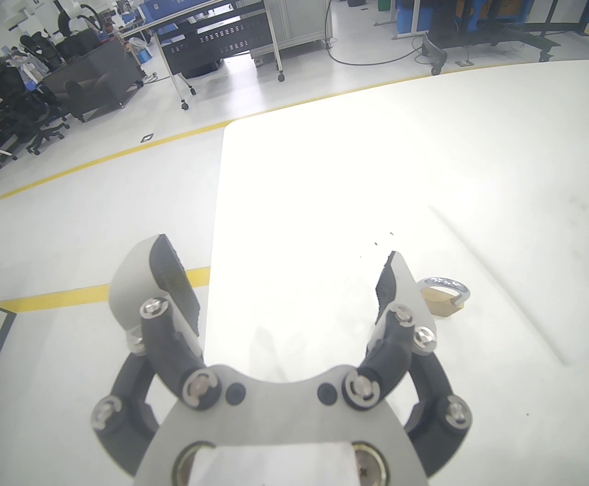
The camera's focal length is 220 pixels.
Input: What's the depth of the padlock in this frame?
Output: 183mm
